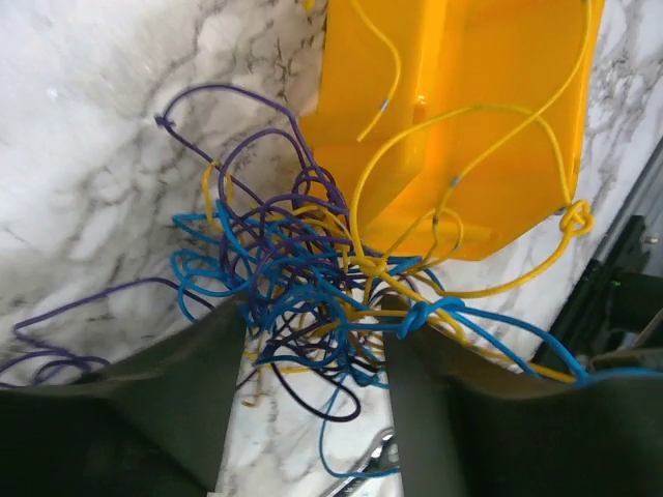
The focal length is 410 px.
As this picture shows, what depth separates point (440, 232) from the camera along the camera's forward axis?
0.206 meters

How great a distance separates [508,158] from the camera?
22.5cm

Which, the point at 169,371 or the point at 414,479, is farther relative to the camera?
the point at 414,479

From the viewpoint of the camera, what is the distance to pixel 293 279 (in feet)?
0.445

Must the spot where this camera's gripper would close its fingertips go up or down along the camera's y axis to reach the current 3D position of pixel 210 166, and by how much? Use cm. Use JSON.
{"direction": "up", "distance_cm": 5.6}

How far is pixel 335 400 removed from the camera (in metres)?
0.234

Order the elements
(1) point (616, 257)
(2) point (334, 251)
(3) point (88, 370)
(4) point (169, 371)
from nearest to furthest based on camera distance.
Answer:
(4) point (169, 371) < (2) point (334, 251) < (3) point (88, 370) < (1) point (616, 257)

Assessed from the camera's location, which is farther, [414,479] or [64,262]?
[64,262]

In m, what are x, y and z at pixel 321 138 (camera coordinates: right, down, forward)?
(-0.006, -0.052, 0.183)

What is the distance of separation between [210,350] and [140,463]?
0.123ft

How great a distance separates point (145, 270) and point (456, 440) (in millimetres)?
140

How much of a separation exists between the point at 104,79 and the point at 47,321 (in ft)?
0.301

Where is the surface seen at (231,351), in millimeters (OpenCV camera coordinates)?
(-32, 30, 124)

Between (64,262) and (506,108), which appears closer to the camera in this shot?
(64,262)

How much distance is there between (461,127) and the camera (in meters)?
0.249

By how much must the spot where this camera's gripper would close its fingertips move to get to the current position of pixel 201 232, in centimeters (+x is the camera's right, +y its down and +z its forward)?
(-5.1, -2.8, 2.7)

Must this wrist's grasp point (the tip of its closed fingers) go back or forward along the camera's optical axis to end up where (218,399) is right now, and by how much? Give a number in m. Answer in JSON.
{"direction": "back", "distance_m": 0.038}

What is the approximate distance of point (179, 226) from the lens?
170mm

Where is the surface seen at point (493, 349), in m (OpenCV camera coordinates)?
(0.127, 0.077, 0.323)

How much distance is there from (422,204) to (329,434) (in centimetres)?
14.7

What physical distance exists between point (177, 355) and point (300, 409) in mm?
150

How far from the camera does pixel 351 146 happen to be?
166 millimetres

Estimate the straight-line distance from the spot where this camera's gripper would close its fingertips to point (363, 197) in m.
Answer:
0.044

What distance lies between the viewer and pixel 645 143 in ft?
1.458

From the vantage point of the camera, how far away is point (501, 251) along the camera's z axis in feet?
1.023

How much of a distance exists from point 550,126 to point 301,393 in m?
0.191

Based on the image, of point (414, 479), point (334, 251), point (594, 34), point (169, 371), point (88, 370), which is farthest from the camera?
point (594, 34)
